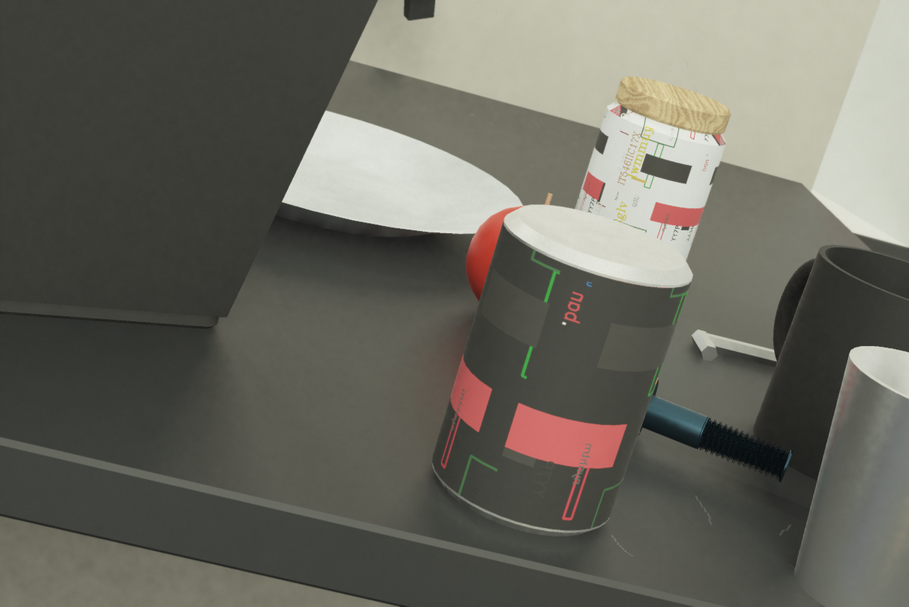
Query: Depth order question: does the bolt at x=713, y=437 come after the hex key at x=731, y=348 going away from the camera?
Result: Nope
Query: Figure out the depth difference between the jar at x=655, y=160 and the closer point at x=662, y=332
[mm]
Result: 343
Query: is the can at x=559, y=369 closer than 1000 mm to the camera
Result: Yep
Query: How distant is the can at x=559, y=369 from the hex key at x=731, y=348? [mm]
Result: 331
Query: Length of the straight line joining the bolt at x=713, y=437 and the point at x=95, y=352? [mm]
Result: 271
